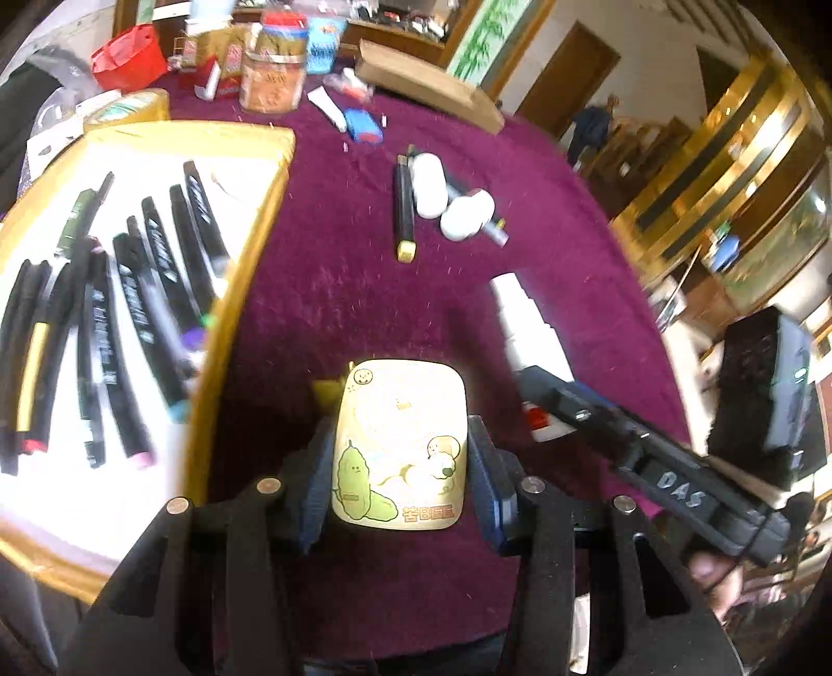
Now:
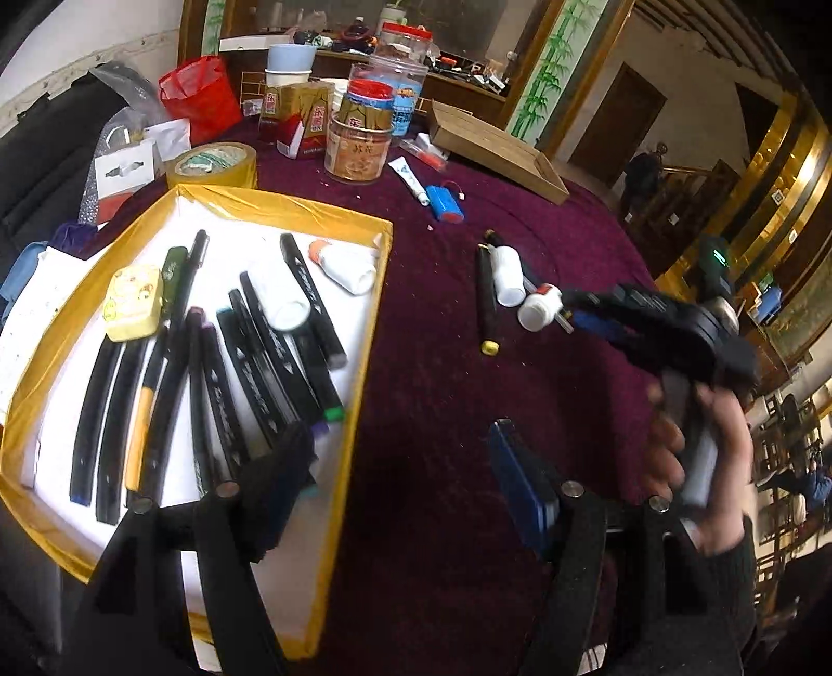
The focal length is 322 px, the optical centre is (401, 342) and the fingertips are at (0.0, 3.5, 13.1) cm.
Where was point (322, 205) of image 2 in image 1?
[223, 126]
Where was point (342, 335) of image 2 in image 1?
[229, 241]
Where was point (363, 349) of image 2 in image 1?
[251, 252]
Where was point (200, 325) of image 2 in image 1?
[92, 251]
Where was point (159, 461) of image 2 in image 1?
[46, 394]
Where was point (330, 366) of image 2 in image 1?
[213, 272]
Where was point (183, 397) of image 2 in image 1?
[72, 325]
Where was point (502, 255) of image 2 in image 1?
[422, 163]
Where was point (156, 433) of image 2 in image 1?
[46, 366]
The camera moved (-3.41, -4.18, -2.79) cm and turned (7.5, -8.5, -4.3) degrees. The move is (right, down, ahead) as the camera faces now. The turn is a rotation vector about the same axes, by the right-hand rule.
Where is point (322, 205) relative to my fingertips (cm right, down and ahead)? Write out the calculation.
Match in image 1: (223, 126)
Lens distortion: too large to triangulate
Estimated depth: about 26.3 cm
Right of the camera: about -7.1 cm
Down from the camera: about -12.2 cm
From the fingertips = (right, down, depth) - fingertips = (-7.1, -12.2, 26.3) - (0.0, 3.5, 13.1) = (-7.1, -15.7, 13.2) cm
Would the fingertips close on that exact spot? no
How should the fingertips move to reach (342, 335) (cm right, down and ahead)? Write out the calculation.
Match in image 1: (229, 241)
Lens distortion: too large to triangulate
Estimated depth: about 23.5 cm
Right of the camera = (x - centre x) * depth / focal length = (342 - 401) * 23.5 / 322 = -4.3 cm
Down from the camera = (y - centre y) * depth / focal length = (335 - 342) * 23.5 / 322 = -0.5 cm
From the fingertips = (right, down, depth) - fingertips = (-4.3, -0.5, 23.5) - (0.0, 3.5, 13.1) = (-4.3, -4.0, 10.4) cm
Would the fingertips close on that exact spot? no
